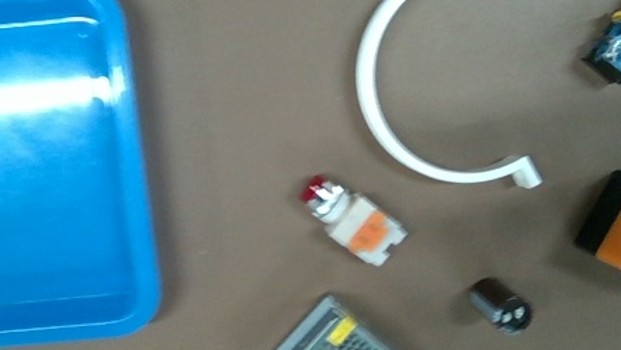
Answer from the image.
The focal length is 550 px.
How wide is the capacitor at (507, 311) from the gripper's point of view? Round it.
3 centimeters
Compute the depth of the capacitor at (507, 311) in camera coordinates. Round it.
40 centimeters
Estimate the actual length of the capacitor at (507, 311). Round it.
5 centimeters
